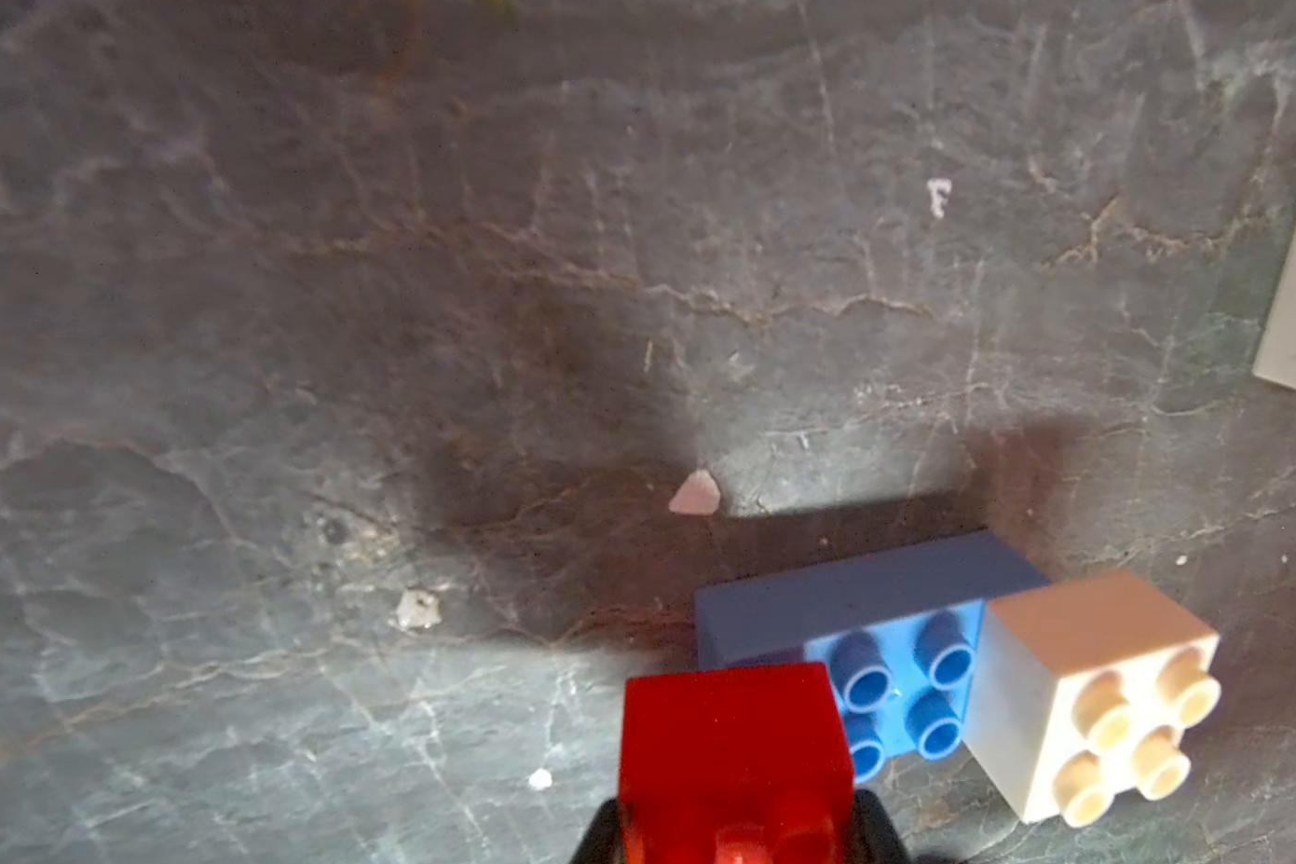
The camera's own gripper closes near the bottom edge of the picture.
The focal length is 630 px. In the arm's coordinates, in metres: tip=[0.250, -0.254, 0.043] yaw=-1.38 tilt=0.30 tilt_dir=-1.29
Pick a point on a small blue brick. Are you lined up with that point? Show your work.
Small blue brick: pixel (882, 617)
Where the gripper would land: (737, 829)
Offset right in the picture ~ 0.031 m
Offset up in the picture ~ 0.018 m
Picture right, in the arm's axes = (cos(yaw), sin(yaw)) = (cos(-1.38), sin(-1.38)) = (0.190, -0.982)
Picture up, in the arm's axes = (-sin(yaw), cos(yaw)) = (0.982, 0.190)
Move = offset right * picture right + offset up * picture up = 0.031 * (0.190, -0.982) + 0.018 * (0.982, 0.190) = (0.024, -0.027) m
Target = tip + move = (0.250, -0.254) + (0.024, -0.027) = (0.274, -0.281) m
Distance to move = sqrt(0.024**2 + (-0.027)**2) = 0.036 m
Lined up (within 0.02 m)? 0.036 >= 0.02, so no
